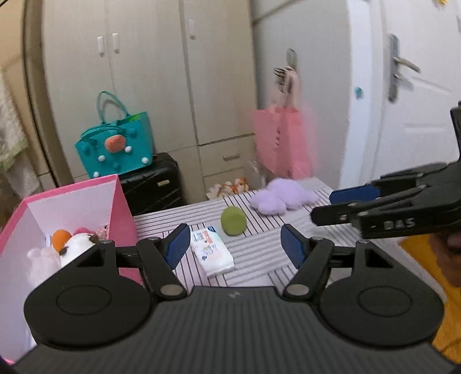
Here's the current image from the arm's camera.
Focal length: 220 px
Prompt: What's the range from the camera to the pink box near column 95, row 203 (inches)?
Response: 11.6 inches

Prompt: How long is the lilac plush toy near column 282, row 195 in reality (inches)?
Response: 4.0 inches

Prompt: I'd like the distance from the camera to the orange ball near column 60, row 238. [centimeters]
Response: 24.0 centimeters

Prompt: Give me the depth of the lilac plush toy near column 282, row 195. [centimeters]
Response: 36.1 centimeters

